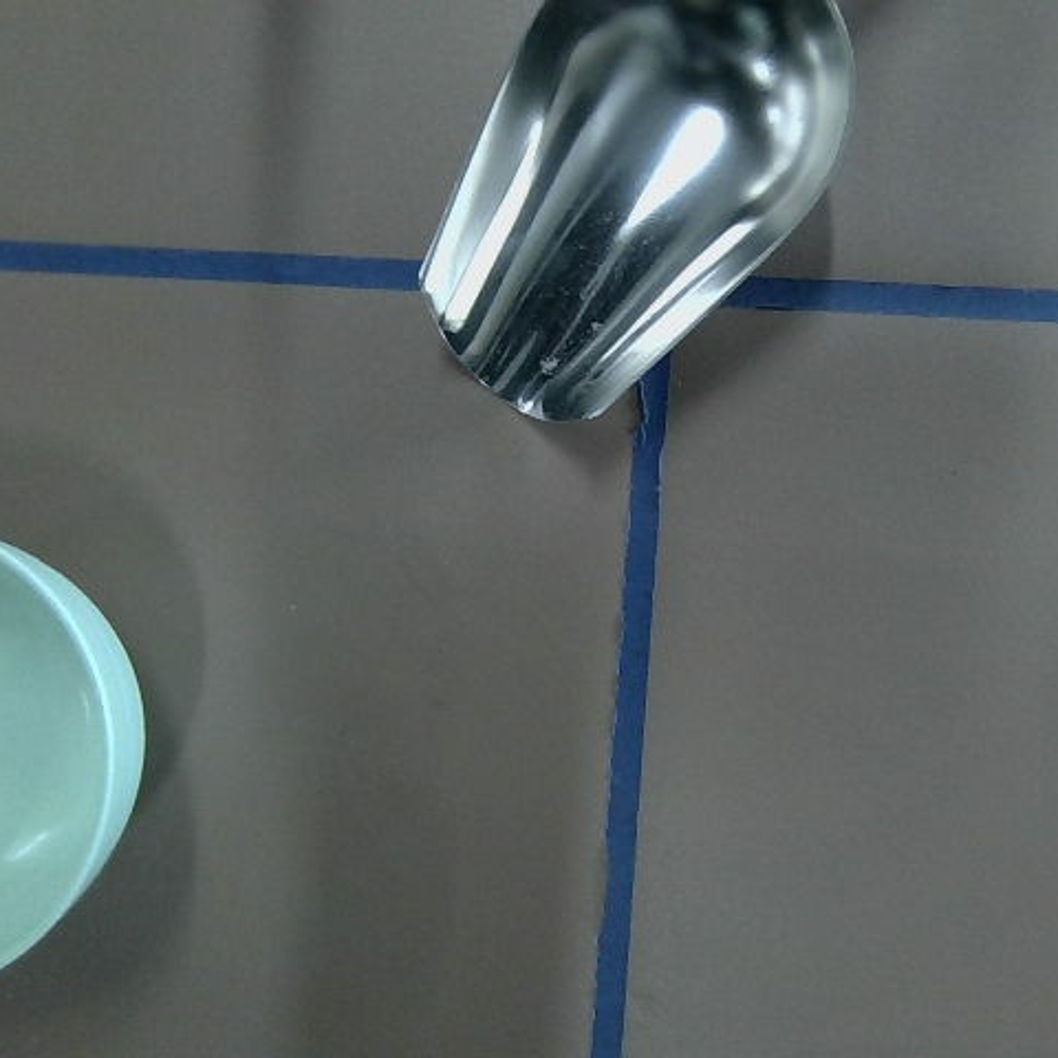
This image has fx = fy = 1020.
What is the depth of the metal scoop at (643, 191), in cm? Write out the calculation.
Actual size ~ 9.3 cm
Opposite edges: (485, 121), (775, 250)
Size in the image = sqrt((775 - 485)**2 + (250 - 121)**2) = 317 px
Depth = focal length * actual size / size in the image = 1020 * 9.3 / 317 = 29.9 cm
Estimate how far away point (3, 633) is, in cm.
33.5
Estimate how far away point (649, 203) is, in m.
0.30
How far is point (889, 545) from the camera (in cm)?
32.0
